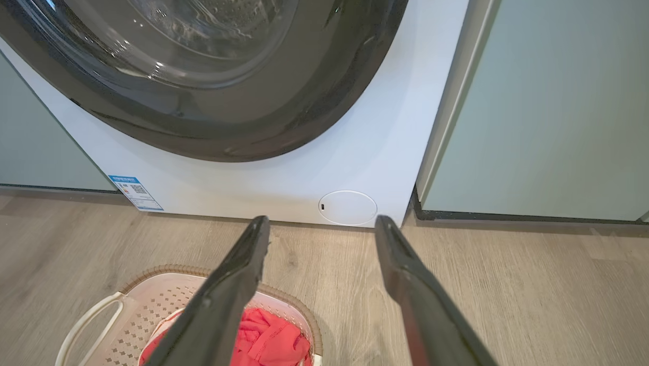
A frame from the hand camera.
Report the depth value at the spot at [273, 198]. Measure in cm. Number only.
50
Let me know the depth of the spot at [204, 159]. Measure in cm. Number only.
39
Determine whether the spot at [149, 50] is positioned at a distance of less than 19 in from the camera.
yes
